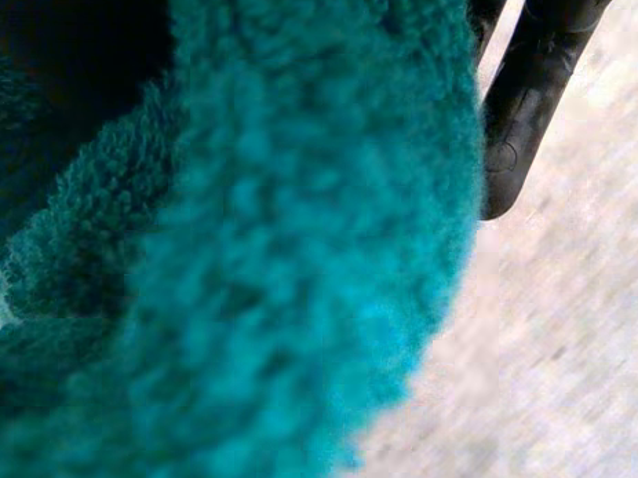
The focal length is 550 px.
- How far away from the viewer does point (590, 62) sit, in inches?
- about 19.0 in
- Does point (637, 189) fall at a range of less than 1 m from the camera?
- yes
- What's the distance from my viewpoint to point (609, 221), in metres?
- about 0.489 m
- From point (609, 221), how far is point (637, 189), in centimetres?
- about 3.9 cm
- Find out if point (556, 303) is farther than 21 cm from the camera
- yes
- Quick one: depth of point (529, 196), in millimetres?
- about 487 mm
